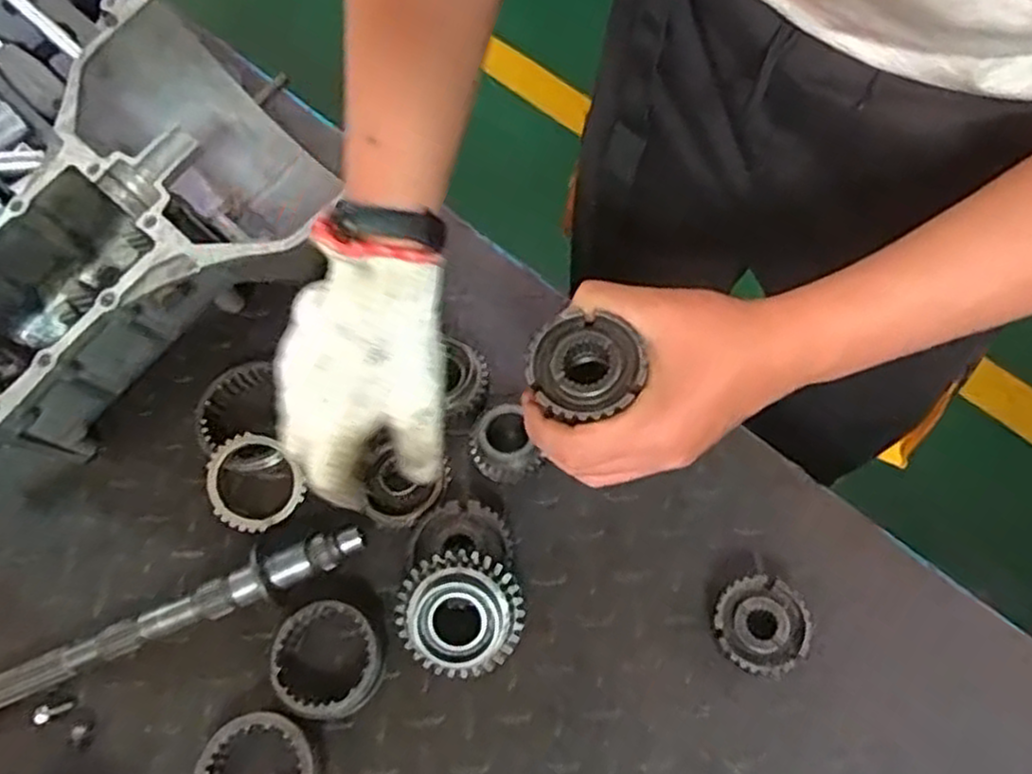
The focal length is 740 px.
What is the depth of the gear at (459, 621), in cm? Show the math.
Endpoints: (393, 613), (525, 613)
True size ≈ 8.2 cm
Size in pixels = 525 - 393 = 132 px
Depth = focal length × true size / size in pixels = 740 × 8.2 / 132 = 46.0 cm
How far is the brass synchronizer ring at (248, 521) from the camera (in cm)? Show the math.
Endpoints: (205, 489), (306, 489)
True size ≈ 7.1 cm
Size in pixels = 306 - 205 = 101 px
Depth = focal length × true size / size in pixels = 740 × 7.1 / 101 = 52.0 cm
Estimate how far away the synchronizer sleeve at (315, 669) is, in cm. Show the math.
Endpoints: (325, 599), (325, 721)
True size ≈ 7.8 cm
Size in pixels = 721 - 599 = 122 px
Depth = focal length × true size / size in pixels = 740 × 7.8 / 122 = 47.3 cm
